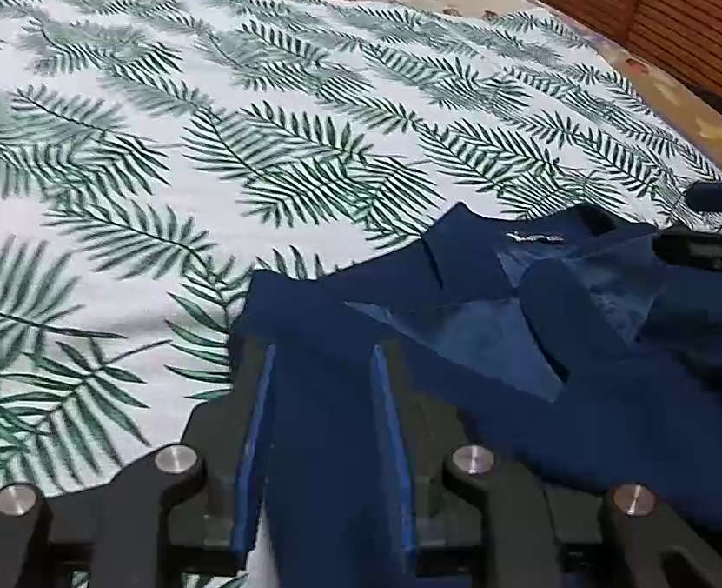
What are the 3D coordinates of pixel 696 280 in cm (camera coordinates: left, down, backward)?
(-24.1, -0.1, -33.0)

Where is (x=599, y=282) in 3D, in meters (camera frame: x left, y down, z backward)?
(-0.160, -0.004, -0.333)

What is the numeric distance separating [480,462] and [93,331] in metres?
0.212

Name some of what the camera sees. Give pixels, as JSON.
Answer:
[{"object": "big dark blue jacket", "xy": [636, 381]}]

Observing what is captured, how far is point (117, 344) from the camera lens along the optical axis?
0.765ft

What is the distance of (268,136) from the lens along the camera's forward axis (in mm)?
414

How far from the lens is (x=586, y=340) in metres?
0.296

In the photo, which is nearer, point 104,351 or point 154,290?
point 104,351

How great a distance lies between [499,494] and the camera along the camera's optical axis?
0.242ft

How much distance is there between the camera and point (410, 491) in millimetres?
78

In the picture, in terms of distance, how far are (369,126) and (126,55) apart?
26.2cm

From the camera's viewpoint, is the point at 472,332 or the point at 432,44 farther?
the point at 432,44

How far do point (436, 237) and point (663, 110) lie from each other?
61.1 centimetres

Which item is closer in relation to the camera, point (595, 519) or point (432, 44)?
point (595, 519)

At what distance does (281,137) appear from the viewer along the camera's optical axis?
1.369 ft

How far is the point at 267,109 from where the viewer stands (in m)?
0.446

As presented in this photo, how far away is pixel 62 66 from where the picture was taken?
41.2cm

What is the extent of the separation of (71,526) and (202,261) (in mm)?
236
